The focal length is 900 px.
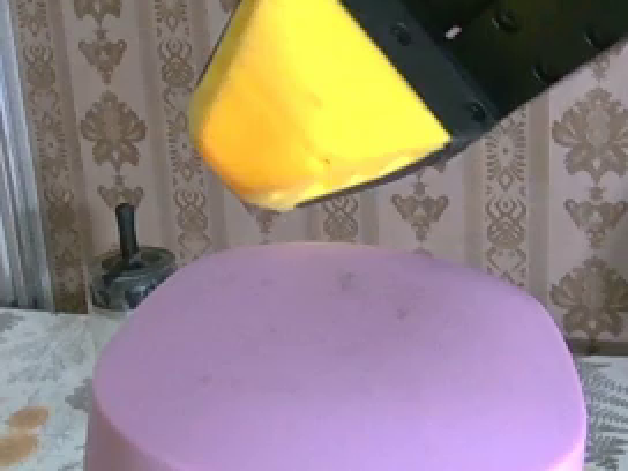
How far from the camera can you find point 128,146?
0.82 m

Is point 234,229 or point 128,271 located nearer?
point 128,271

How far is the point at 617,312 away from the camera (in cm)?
72.7

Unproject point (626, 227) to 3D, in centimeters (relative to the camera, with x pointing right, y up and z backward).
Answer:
(24.5, 0.7, -70.2)

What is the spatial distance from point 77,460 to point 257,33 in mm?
472

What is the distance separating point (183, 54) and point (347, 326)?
0.73 m

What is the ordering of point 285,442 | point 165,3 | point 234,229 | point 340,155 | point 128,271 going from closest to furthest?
1. point 285,442
2. point 340,155
3. point 128,271
4. point 165,3
5. point 234,229

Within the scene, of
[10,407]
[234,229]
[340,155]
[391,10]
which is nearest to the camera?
[340,155]

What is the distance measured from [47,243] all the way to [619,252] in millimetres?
531

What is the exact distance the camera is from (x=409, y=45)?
0.21m

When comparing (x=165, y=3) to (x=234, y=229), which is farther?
(x=234, y=229)

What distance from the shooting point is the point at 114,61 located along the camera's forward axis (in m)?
0.80

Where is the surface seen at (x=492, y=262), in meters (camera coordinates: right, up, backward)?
(0.148, -0.021, -0.745)

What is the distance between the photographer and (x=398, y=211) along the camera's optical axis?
29.80 inches

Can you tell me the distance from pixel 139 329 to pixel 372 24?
0.470 feet

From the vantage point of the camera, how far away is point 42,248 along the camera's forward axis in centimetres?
88.2

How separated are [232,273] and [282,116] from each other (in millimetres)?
97

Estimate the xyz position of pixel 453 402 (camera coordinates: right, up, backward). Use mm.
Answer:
(10, -12, -65)

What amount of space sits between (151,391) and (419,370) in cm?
2.0

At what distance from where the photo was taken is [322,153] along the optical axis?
0.590 feet

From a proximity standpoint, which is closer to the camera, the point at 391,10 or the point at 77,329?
the point at 391,10

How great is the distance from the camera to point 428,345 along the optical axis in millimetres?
73

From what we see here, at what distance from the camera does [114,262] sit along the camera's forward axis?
620 mm
